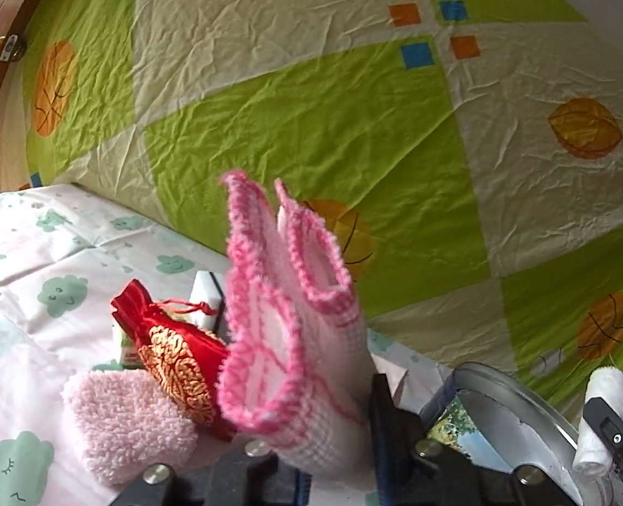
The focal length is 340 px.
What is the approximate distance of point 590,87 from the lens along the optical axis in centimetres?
34.1

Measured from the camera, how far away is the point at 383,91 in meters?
0.384

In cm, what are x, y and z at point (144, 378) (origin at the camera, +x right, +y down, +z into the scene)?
(-10.9, 7.6, 18.5)

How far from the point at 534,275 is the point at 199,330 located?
48.1cm

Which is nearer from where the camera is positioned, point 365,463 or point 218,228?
point 365,463

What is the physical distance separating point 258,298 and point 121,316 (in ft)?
0.549

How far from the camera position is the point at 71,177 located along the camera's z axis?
459mm

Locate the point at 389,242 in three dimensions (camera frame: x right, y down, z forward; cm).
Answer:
(10.3, -1.5, 43.5)

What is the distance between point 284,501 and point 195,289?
0.253 m

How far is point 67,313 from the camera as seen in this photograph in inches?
8.90

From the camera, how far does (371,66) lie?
0.377 meters

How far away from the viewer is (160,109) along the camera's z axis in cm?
41.2

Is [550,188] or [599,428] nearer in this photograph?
[599,428]

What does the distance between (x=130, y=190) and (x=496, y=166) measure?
20.72 inches

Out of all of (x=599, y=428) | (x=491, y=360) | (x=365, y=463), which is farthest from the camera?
(x=491, y=360)

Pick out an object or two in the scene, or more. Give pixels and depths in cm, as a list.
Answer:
- pink-edged cloth [293,331]: 6.3 cm

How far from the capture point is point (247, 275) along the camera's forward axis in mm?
72

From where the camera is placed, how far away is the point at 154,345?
0.177 metres
